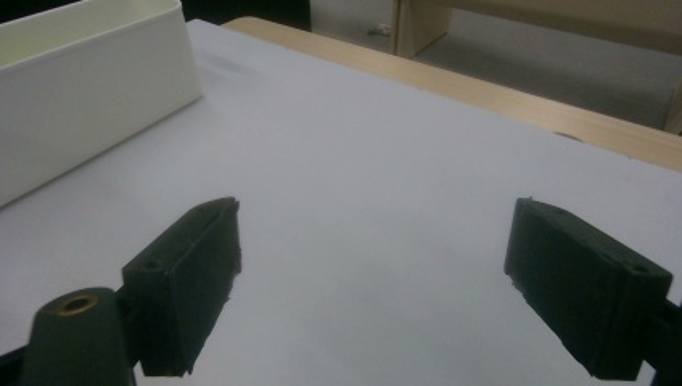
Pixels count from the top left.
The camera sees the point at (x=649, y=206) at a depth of 10in.
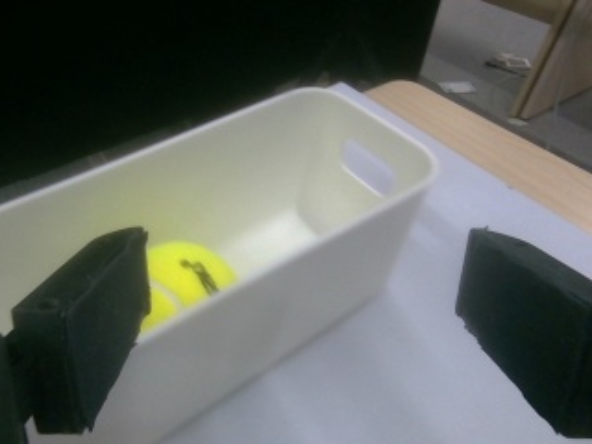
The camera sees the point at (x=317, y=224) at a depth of 11in.
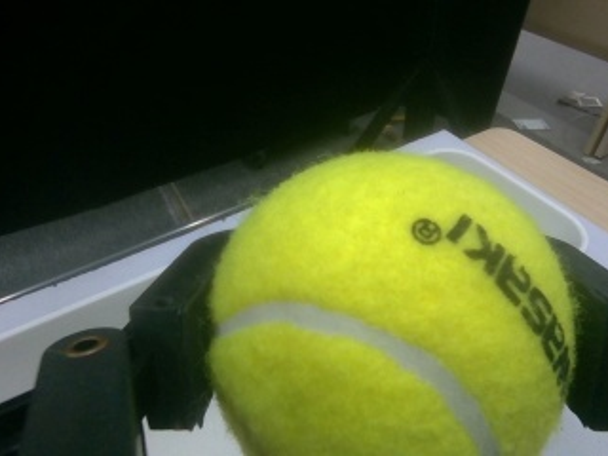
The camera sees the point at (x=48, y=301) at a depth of 11in.
